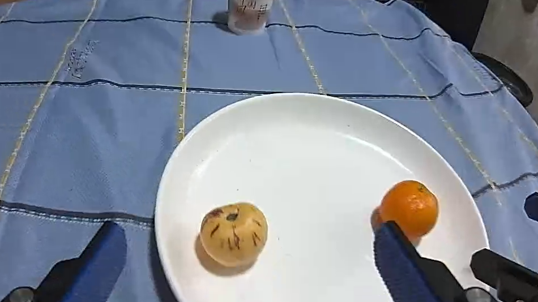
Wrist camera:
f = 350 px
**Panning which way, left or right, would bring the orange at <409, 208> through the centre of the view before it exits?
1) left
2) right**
2)

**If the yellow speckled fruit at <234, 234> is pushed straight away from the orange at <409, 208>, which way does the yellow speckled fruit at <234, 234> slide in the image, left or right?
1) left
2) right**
1)

